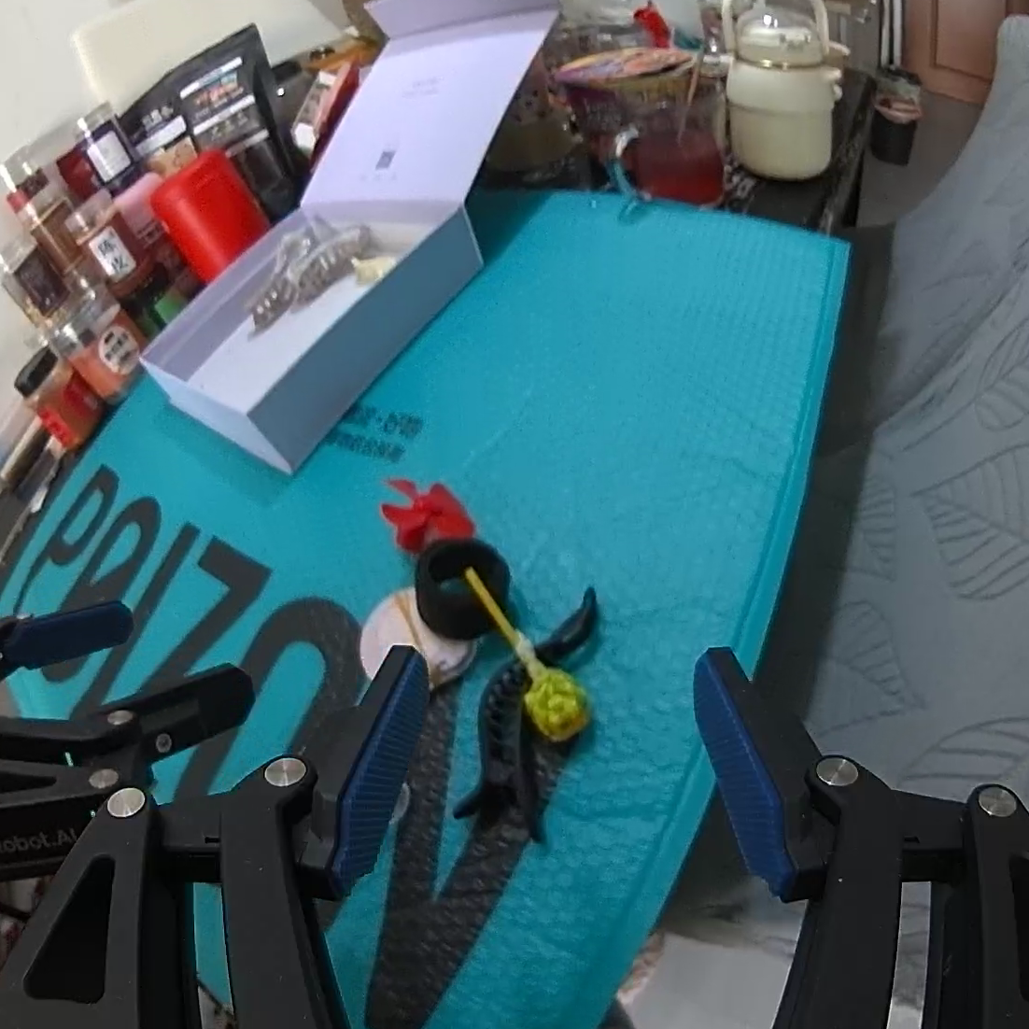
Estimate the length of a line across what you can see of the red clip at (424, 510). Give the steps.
True size: about 3.8 cm
Opposite edges: (387, 521), (458, 500)
Size in pixels = sqrt((458 - 387)^2 + (521 - 500)^2) = 74 px
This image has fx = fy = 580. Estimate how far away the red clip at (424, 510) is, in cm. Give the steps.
Depth = focal length * true size / size in pixels = 580 * 3.8 / 74 = 29.8 cm
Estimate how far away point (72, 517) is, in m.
0.391
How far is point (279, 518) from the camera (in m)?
0.328
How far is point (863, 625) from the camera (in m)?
0.321
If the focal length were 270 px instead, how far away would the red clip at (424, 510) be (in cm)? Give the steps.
Depth = focal length * true size / size in pixels = 270 * 3.8 / 74 = 13.9 cm
